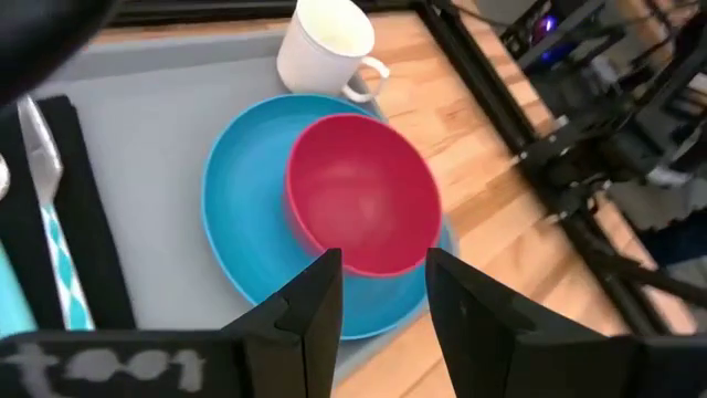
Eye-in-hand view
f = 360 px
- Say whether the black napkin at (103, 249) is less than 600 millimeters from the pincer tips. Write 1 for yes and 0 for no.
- 1
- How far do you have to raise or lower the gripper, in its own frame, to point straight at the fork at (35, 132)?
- 13 millimeters up
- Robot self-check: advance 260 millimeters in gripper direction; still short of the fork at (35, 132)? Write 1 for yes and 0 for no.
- 0
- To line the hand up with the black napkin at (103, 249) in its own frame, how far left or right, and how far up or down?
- 200 millimeters left / 68 millimeters down
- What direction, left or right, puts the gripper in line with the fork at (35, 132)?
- Left
